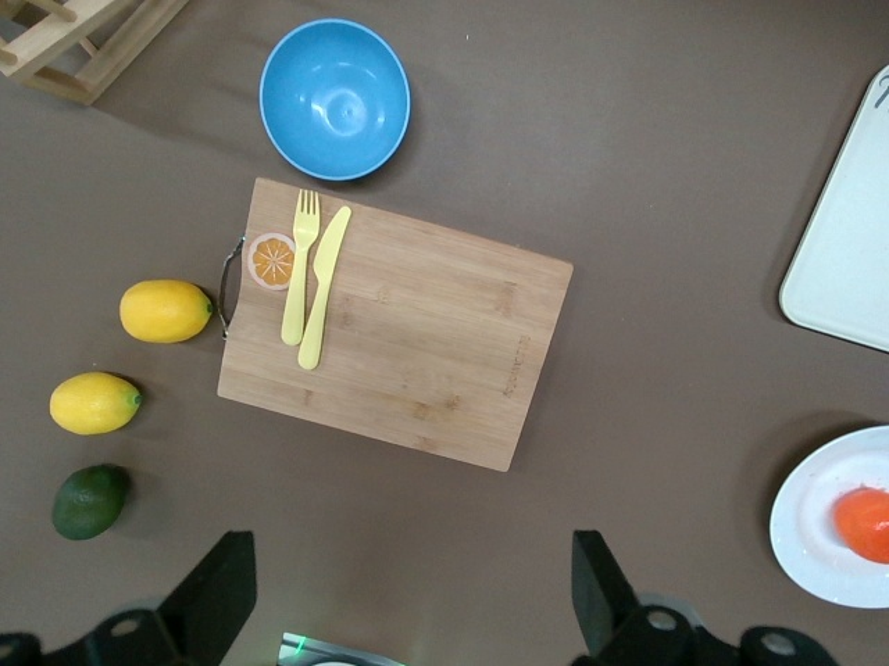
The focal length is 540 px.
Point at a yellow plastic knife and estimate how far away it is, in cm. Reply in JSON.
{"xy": [328, 249], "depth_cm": 54.1}
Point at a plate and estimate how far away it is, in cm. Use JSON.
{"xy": [813, 554], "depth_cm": 61.2}
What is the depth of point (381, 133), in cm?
51.4
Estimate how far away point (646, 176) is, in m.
0.537
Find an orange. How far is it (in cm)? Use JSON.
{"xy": [270, 255], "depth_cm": 54.3}
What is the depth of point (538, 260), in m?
0.544
